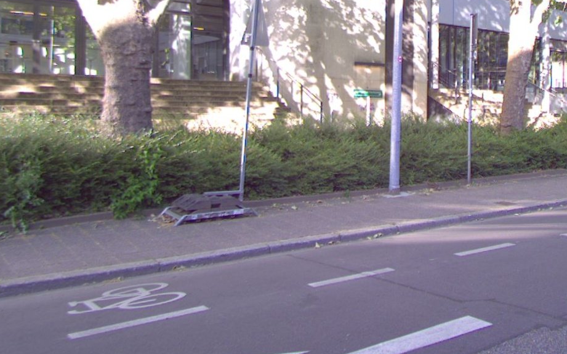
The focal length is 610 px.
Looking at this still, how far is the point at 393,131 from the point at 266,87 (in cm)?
899

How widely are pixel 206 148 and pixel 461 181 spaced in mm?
5129

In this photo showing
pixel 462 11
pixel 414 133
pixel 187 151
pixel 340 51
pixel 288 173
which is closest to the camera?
pixel 187 151

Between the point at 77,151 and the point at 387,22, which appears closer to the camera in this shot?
the point at 77,151

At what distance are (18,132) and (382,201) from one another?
5.14 meters

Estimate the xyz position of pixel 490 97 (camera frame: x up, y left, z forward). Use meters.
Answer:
(3.03, -8.34, 23.60)

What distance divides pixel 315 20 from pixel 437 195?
10.2m

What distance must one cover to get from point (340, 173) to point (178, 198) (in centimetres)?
304

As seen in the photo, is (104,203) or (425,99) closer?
(104,203)

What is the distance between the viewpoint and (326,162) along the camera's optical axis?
10.1 m

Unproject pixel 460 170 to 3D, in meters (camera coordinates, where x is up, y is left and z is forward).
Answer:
(0.10, -3.49, 11.73)

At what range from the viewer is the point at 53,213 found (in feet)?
26.4

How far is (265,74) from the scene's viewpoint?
1936 cm

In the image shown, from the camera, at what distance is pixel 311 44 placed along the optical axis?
1904 cm

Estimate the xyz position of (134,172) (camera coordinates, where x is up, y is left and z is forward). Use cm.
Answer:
(7, 191, 851)

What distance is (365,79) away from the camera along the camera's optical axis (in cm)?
2015

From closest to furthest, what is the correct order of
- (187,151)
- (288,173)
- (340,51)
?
1. (187,151)
2. (288,173)
3. (340,51)

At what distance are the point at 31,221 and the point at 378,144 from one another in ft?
20.2

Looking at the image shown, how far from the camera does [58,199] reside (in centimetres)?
802

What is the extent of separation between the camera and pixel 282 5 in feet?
61.9

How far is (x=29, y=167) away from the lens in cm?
743

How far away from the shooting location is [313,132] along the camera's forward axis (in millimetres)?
11477
